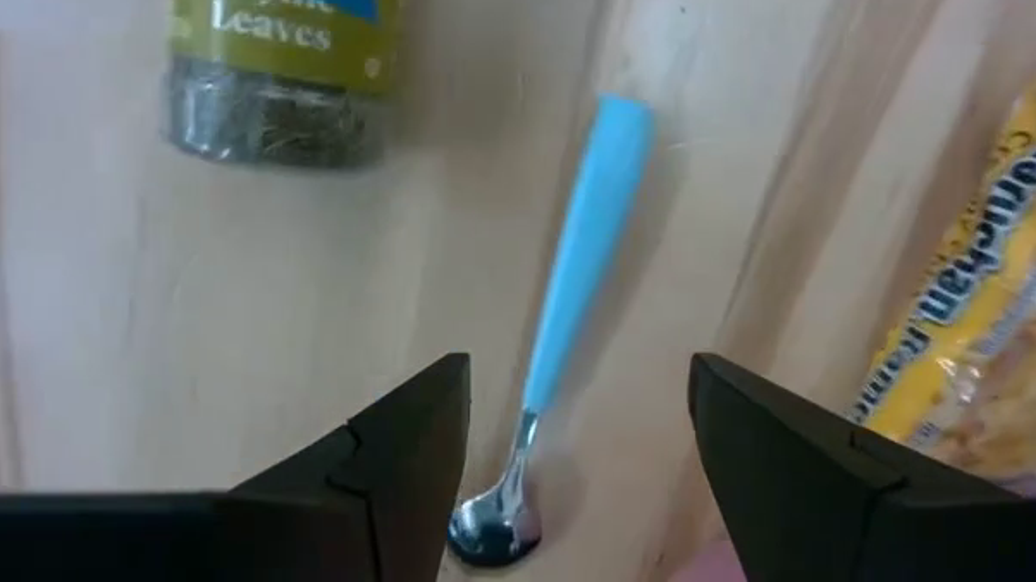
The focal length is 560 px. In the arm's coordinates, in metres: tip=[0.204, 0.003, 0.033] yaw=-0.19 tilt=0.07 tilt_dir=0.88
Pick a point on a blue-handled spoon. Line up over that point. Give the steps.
Blue-handled spoon: at (565, 334)
Spot straight below the gripper: (568, 304)
Offset right in the picture: about 0.000 m
Offset up in the picture: about -0.009 m
Picture right, in the arm's axes = (cos(yaw), sin(yaw)) = (cos(-0.19), sin(-0.19)) = (0.982, -0.189)
Picture up, in the arm's axes = (-sin(yaw), cos(yaw)) = (0.189, 0.982)
Move = offset right * picture right + offset up * picture up = 0.000 * (0.982, -0.189) + (-0.009) * (0.189, 0.982) = (-0.002, -0.009) m
Goal = tip + move = (0.204, 0.003) + (-0.002, -0.009) = (0.202, -0.006) m
Length of the move = sqrt((-0.002)^2 + (-0.009)^2) = 0.009 m
Lined up already (within 0.02 m)? 0.009 < 0.02, so yes
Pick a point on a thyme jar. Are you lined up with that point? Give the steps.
Thyme jar: at (283, 57)
Spot straight below the gripper: (568, 304)
Offset right in the picture: about -0.053 m
Offset up in the picture: about 0.059 m
Picture right, in the arm's axes = (cos(yaw), sin(yaw)) = (cos(-0.19), sin(-0.19)) = (0.982, -0.189)
Picture up, in the arm's axes = (-sin(yaw), cos(yaw)) = (0.189, 0.982)
Move = offset right * picture right + offset up * picture up = -0.053 * (0.982, -0.189) + 0.059 * (0.189, 0.982) = (-0.041, 0.068) m
Goal = tip + move = (0.204, 0.003) + (-0.041, 0.068) = (0.163, 0.071) m
Length of the move = sqrt((-0.041)^2 + 0.068^2) = 0.079 m
Lined up (within 0.02 m)? 0.079 >= 0.02, so no
